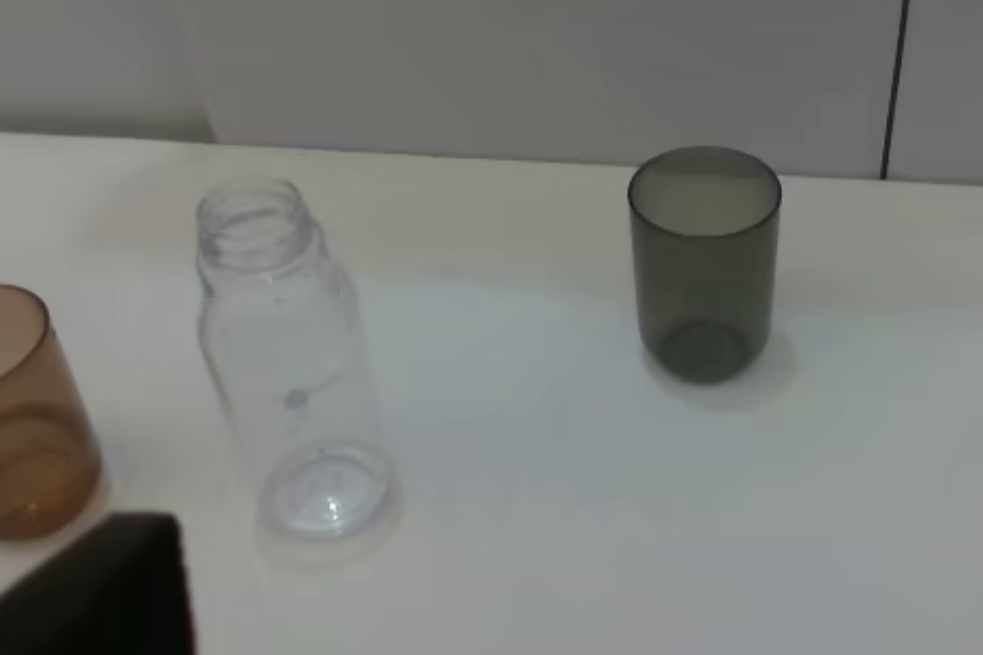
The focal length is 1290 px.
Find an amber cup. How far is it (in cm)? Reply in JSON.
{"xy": [11, 442], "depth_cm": 50.8}
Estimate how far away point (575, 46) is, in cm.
69.4
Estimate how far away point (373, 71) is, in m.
0.730
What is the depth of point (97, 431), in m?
0.610
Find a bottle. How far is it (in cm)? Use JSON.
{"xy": [283, 345], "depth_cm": 49.0}
